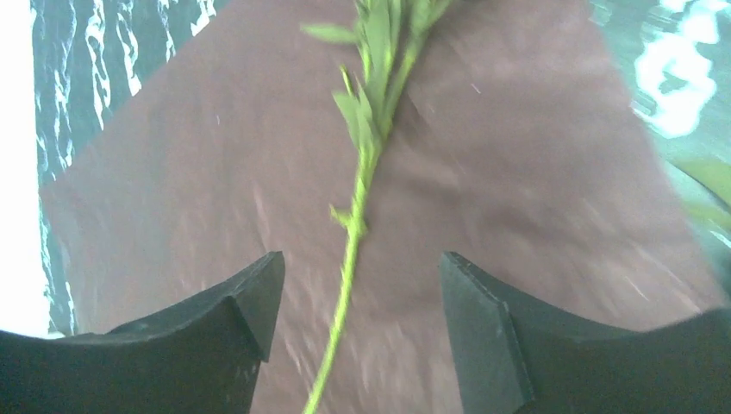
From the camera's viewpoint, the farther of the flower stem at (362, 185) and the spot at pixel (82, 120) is the spot at pixel (82, 120).
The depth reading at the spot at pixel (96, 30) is 35.3 centimeters.
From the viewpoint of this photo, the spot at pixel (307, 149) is 27.1 centimeters away.
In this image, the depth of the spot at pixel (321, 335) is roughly 29.0 centimeters.
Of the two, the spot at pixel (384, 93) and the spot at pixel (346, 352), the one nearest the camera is the spot at pixel (384, 93).
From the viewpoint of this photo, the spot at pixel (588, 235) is 20.4 centimeters away.
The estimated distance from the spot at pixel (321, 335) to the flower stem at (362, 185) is 12.4 centimeters.
